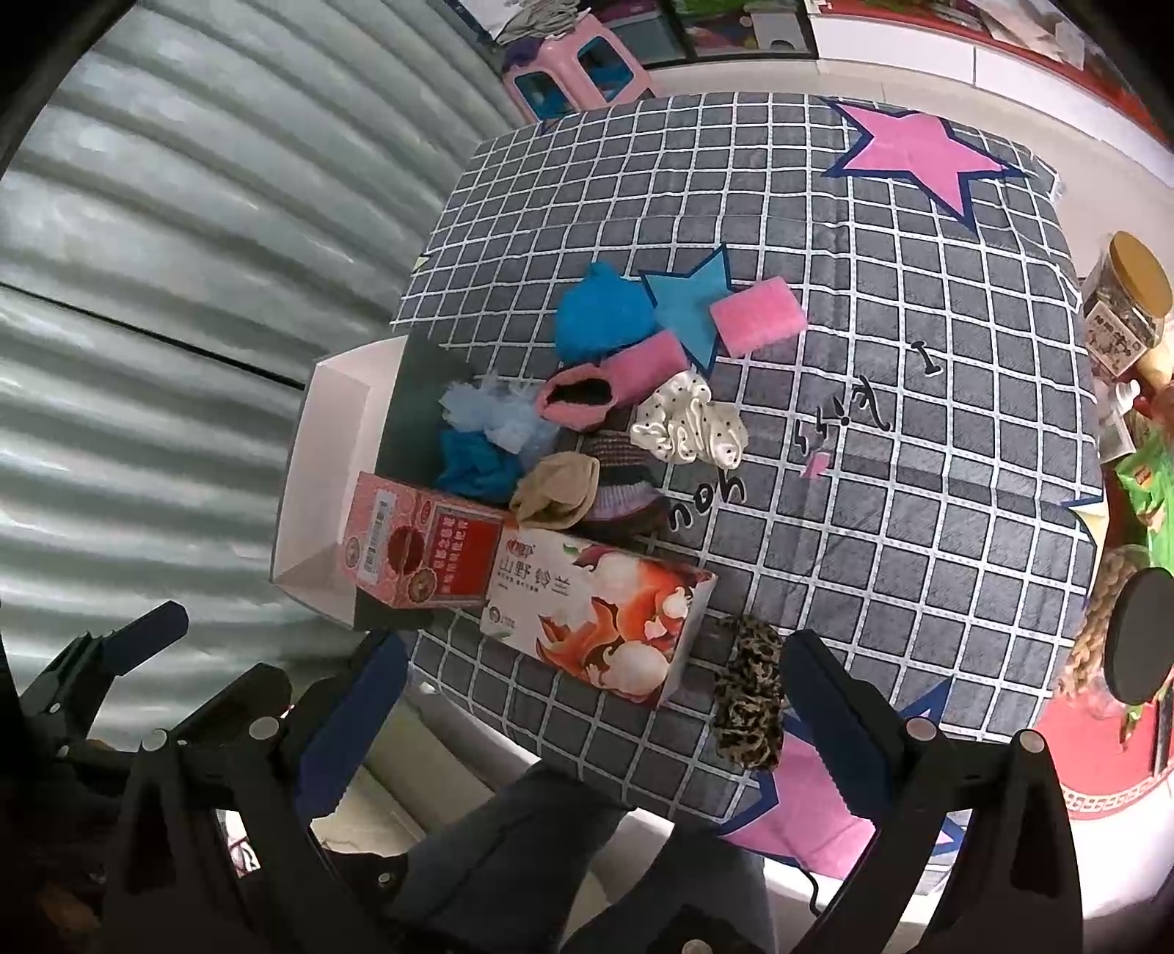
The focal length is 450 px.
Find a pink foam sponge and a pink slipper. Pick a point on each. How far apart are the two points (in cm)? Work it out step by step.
Pink foam sponge: pixel (760, 316), depth ≈ 31.2 cm
Pink slipper: pixel (577, 398), depth ≈ 33.8 cm
Difference across the image ≈ 15.6 cm
Depth difference = 33.8 - 31.2 = 2.6 cm
Total distance = sqrt(difference across the image^2 + depth difference^2) = sqrt(15.6^2 + 2.6^2) = 15.8 cm
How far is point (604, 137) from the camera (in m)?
0.44
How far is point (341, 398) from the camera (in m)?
0.51
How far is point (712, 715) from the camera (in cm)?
29.7
